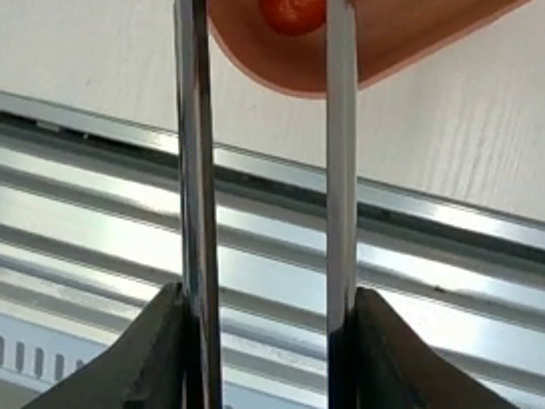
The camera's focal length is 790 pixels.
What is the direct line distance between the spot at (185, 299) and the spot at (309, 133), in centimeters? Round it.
I'd say 18 cm.
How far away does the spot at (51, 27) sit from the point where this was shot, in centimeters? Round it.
The camera is 32 cm from the spot at (51, 27).
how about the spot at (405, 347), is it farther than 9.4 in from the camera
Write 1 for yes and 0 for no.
0
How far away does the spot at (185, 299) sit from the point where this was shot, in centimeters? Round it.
Roughly 13 cm from the viewpoint.
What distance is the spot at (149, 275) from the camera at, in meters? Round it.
Looks like 0.35 m.
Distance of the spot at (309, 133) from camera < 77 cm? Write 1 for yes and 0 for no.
1
